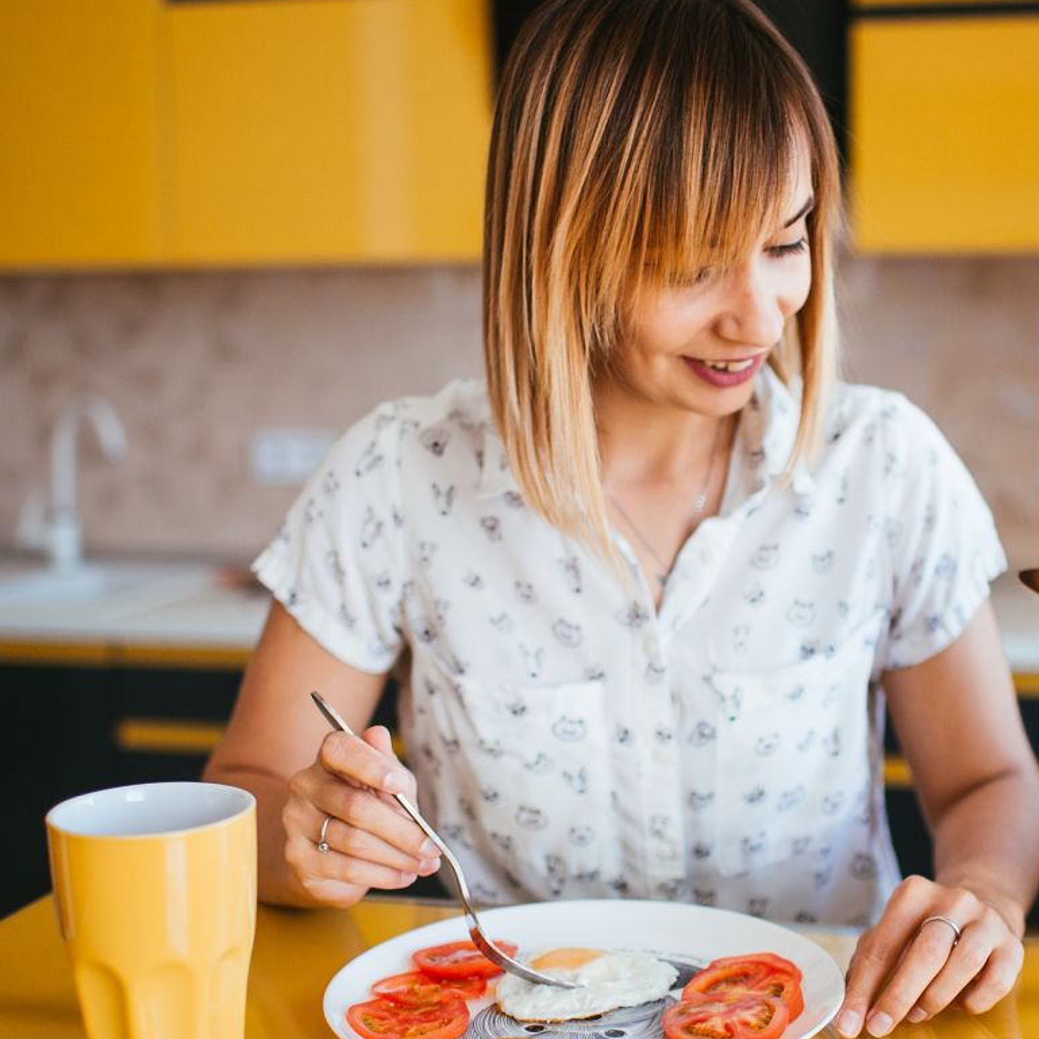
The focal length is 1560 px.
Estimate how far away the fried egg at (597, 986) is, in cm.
85.8
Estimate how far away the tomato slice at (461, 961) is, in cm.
89.4
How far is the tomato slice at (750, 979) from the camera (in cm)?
87.0
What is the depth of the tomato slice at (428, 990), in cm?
86.9
